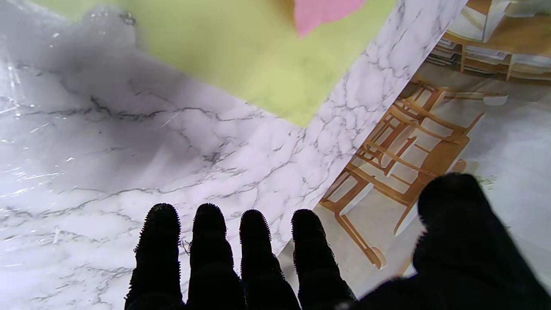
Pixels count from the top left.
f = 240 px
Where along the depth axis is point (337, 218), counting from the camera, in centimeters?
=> 60.5
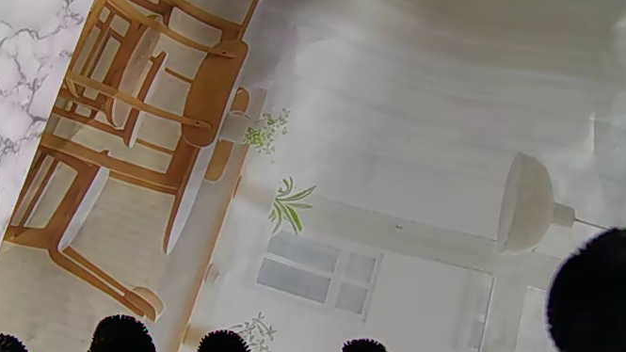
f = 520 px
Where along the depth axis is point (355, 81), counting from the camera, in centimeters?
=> 79.1
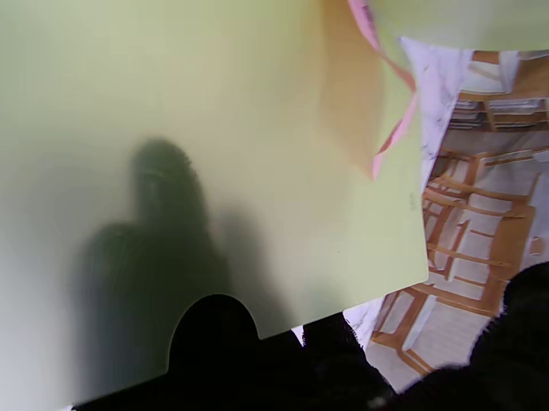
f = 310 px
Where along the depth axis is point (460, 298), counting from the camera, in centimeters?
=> 58.4
